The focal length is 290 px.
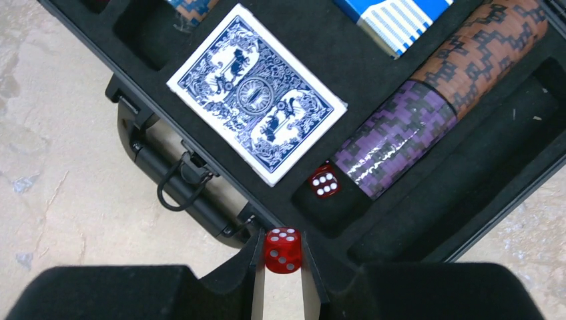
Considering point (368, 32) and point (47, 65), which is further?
point (47, 65)

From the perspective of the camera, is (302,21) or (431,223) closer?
(302,21)

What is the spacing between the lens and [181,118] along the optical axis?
184 millimetres

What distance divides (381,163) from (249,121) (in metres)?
0.082

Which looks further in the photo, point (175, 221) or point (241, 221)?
point (175, 221)

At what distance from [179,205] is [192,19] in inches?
5.34

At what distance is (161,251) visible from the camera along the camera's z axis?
0.254 metres

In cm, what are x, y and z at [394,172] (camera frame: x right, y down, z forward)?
(6.1, 0.5, 16.8)

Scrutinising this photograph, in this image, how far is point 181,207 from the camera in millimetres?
221

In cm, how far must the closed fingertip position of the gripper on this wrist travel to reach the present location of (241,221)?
6.1

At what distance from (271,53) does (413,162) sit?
0.106m

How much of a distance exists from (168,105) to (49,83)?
0.140 metres

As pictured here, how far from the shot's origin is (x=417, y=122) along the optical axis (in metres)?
0.161

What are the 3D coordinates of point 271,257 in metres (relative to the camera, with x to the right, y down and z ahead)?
(-0.007, 0.039, 0.121)

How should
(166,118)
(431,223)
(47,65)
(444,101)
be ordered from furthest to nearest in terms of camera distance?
(47,65) → (431,223) → (166,118) → (444,101)

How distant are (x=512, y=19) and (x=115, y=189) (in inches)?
11.96

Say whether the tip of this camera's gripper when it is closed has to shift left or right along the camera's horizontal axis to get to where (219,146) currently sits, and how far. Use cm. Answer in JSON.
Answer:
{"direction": "left", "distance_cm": 4.1}

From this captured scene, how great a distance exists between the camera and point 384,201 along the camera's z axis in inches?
7.26

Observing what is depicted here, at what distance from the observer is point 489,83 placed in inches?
6.33

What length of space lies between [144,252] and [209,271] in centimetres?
6.0

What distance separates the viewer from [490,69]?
15.7 cm

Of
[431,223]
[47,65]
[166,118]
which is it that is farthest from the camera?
[47,65]

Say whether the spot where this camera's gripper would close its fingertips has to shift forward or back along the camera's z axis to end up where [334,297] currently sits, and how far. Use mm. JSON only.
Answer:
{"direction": "back", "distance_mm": 103}

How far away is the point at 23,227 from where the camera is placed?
0.846ft

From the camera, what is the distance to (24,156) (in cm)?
25.0

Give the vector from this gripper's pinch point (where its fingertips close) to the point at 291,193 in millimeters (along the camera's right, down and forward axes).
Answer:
(4, -17, 41)

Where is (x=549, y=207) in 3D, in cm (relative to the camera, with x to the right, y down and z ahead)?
(21.3, 3.5, 23.3)
